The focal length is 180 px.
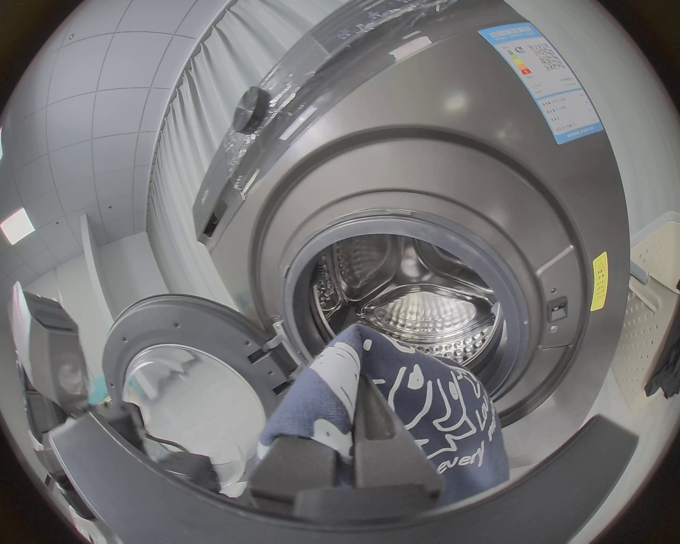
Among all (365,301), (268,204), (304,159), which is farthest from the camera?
(365,301)

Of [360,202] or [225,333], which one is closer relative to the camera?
[360,202]

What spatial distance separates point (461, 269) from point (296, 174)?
41.5cm

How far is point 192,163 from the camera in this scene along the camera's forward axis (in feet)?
3.531

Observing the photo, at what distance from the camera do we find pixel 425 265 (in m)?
0.429

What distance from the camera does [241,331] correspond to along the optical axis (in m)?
0.277

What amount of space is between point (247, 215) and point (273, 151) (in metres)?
0.098

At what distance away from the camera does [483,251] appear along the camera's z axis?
125mm

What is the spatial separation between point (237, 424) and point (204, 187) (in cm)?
44.7

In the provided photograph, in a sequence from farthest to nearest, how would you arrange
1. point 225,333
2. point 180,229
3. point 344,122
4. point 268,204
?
point 180,229 → point 225,333 → point 268,204 → point 344,122

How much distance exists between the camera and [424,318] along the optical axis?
0.483m

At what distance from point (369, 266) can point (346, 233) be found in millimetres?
342

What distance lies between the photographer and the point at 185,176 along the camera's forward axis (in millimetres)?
1178

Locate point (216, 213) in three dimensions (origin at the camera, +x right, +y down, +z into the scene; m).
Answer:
(-0.210, -0.100, 0.266)

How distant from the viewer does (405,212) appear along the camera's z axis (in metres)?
0.147

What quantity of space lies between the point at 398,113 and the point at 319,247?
0.484 ft

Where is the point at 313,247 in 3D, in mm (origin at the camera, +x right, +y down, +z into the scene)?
(-30, -27, 205)

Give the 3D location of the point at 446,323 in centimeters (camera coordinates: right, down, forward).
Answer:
(28.8, 14.0, 44.7)

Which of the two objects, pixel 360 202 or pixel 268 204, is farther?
pixel 268 204

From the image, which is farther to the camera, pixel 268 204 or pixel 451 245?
pixel 268 204

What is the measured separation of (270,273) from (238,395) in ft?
0.755

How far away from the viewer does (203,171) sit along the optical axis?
1.025m

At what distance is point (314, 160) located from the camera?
164mm
